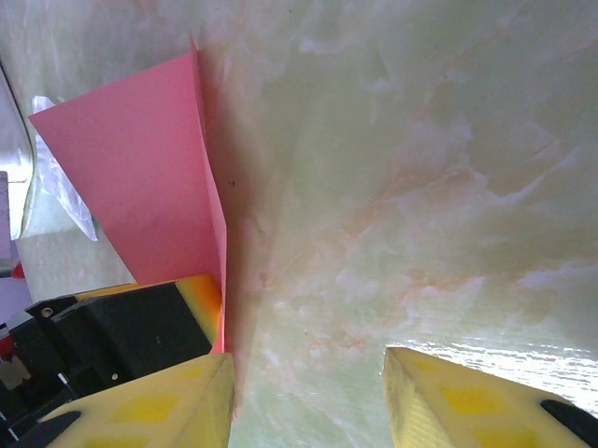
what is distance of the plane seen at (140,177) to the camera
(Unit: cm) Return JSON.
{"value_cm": 19.1}
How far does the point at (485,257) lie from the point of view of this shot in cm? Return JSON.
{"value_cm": 10.9}
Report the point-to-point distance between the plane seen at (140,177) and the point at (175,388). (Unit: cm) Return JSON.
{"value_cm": 14.5}
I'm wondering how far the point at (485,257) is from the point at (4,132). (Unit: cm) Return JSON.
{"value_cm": 48.6}
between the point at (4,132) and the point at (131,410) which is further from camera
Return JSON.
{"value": "point at (4,132)"}
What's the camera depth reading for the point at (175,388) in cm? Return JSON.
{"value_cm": 7.2}
